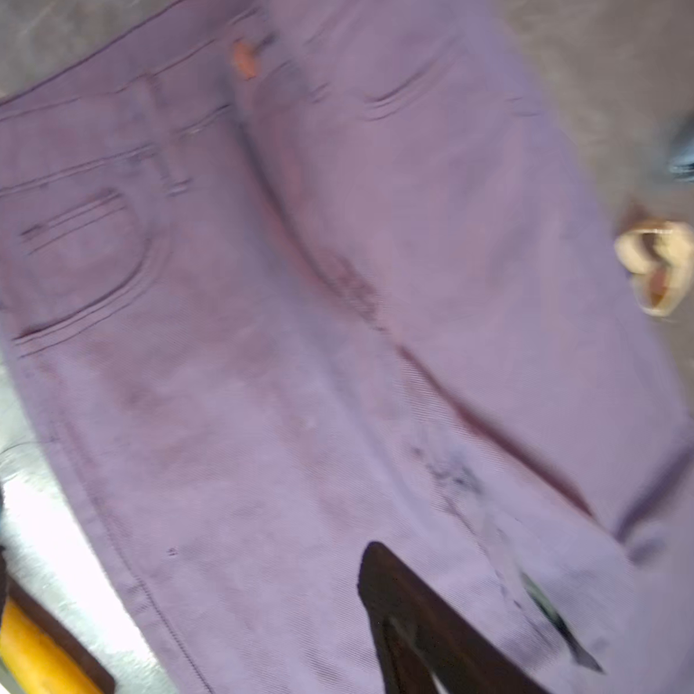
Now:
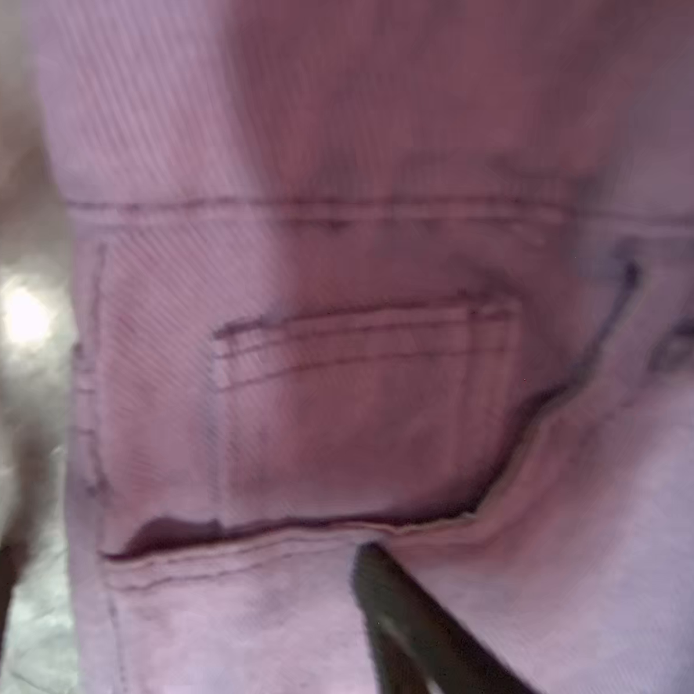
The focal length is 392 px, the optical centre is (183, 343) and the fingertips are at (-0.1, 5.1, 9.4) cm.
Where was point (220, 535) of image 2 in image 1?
[58, 320]
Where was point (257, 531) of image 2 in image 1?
[73, 314]
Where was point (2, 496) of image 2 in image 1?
out of view
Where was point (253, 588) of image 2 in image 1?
[85, 344]
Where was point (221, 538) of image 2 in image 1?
[60, 321]
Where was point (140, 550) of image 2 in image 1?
[27, 334]
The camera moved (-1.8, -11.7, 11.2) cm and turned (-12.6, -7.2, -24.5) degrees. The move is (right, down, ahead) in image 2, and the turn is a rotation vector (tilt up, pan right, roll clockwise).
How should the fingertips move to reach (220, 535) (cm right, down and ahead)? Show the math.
In image 1: (58, 320)
Lens distortion: small
Without the rotation = (58, 320) rotated by (12.6, 7.2, 24.5) degrees = (144, 194)
Disparity in y = 194 - 535 = -341 px
Pixels from centre = 194 - 343 = -149 px
Depth = (focal length * move down - pixels from centre * move ahead) / disparity = (392 * (-11.7) - (-149) * 11.2) / (-341) = (-4586.4 - (-1668.8)) / (-341) = -2917.6 / (-341) = 8.6 cm
Right of the camera ≈ 0.8 cm
Down from the camera ≈ 3.9 cm
From the fingertips = (right, down, depth) - fingertips = (0.8, 3.9, 8.6) - (-0.1, 5.1, 9.4) = (0.9, -1.2, -0.8) cm
Is that point where the fingertips would close? maybe
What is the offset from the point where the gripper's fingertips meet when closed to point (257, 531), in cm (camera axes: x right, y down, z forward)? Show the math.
In image 1: (73, 314)
Lens distortion: small
Without the rotation = (73, 314) rotated by (12.6, 7.2, 24.5) degrees = (160, 194)
Disparity in y = 194 - 531 = -337 px
Pixels from centre = 194 - 343 = -149 px
Depth = (focal length * move down - pixels from centre * move ahead) / disparity = (392 * (-11.7) - (-149) * 11.2) / (-337) = (-4586.4 - (-1668.8)) / (-337) = -2917.6 / (-337) = 8.7 cm
Right of the camera ≈ 1.6 cm
Down from the camera ≈ 3.9 cm
From the fingertips = (right, down, depth) - fingertips = (1.6, 3.9, 8.7) - (-0.1, 5.1, 9.4) = (1.7, -1.2, -0.7) cm
Is that point where the fingertips would close? maybe
